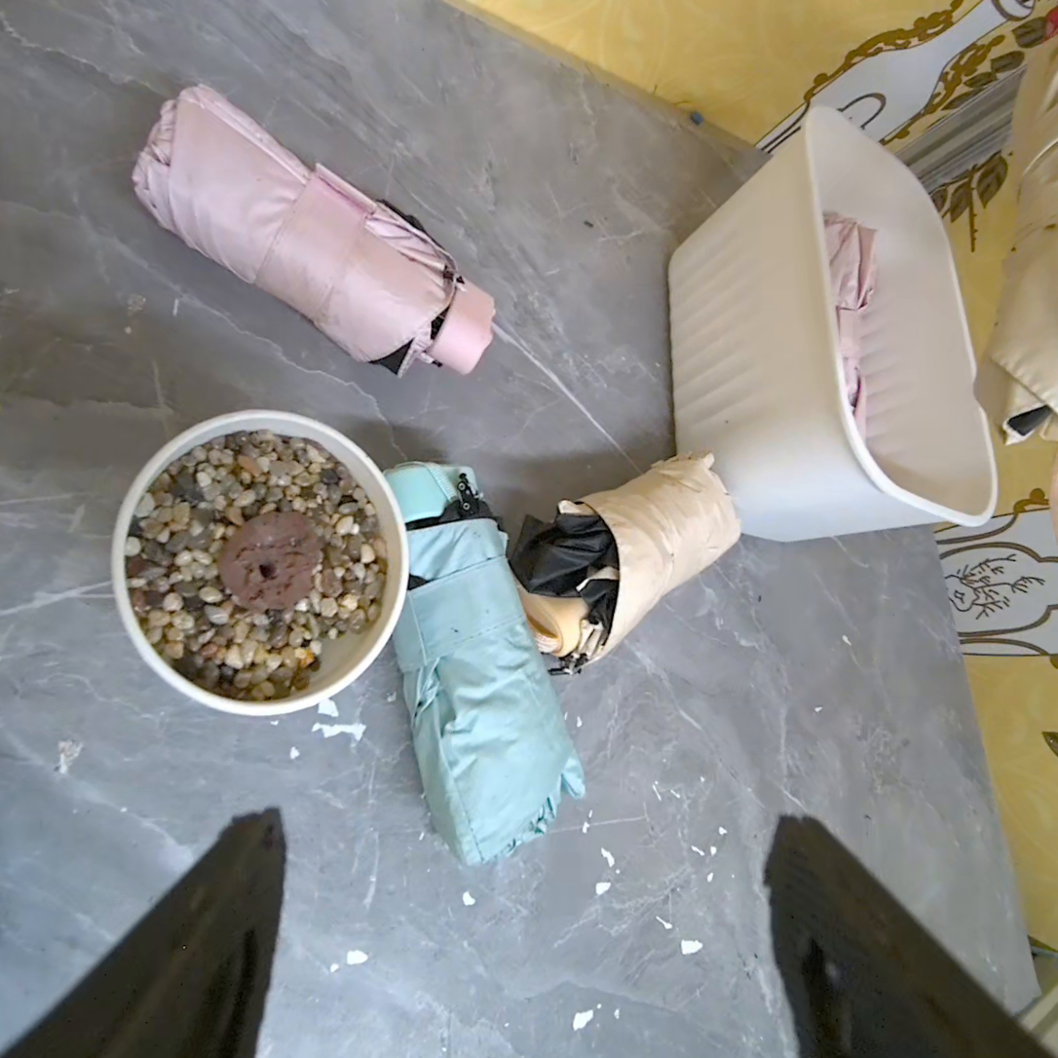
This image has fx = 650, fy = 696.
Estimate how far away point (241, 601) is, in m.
0.212
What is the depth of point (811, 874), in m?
0.081
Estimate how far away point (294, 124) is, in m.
0.355
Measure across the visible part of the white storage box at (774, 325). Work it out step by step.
Physical size ≈ 19.9 cm
Edges: (670, 334), (962, 310)
Apparent size = √((962 − 670)² + (334 − 310)²) = 293 px
